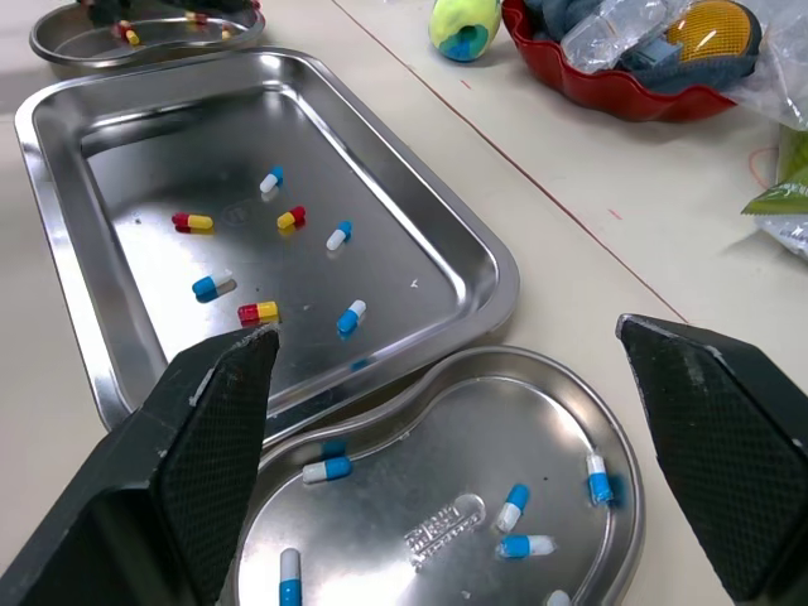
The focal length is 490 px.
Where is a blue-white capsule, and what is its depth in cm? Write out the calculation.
Pixel: (330, 470)
Opposite edges: (301, 477), (352, 464)
Apparent span = sqrt((352 - 301)**2 + (477 - 464)**2) = 53 px
Physical span ~ 2.1 cm
Distance = focal length * physical span / apparent span = 490 * 2.1 / 53 = 19.4 cm
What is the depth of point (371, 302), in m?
0.27
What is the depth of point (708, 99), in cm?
36.7
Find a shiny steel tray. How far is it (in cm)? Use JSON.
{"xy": [133, 148], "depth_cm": 33.0}
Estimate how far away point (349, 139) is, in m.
0.35
